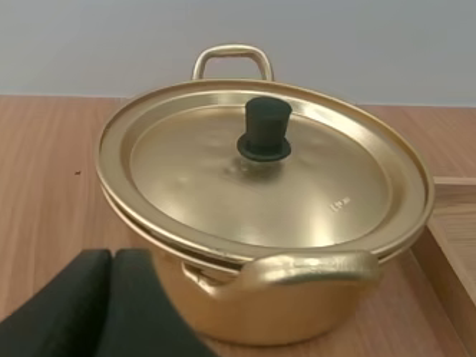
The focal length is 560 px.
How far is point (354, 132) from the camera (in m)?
0.318
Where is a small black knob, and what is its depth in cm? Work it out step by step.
Position in the image: (265, 131)
Edges: (263, 163), (265, 97)
Apparent span = √((265 - 263)² + (163 - 97)²) = 66 px
Physical span ≈ 3.2 cm
Depth = focal length × physical span / apparent span = 560 × 3.2 / 66 = 27.2 cm
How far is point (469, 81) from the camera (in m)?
0.502
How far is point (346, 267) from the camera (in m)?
0.214
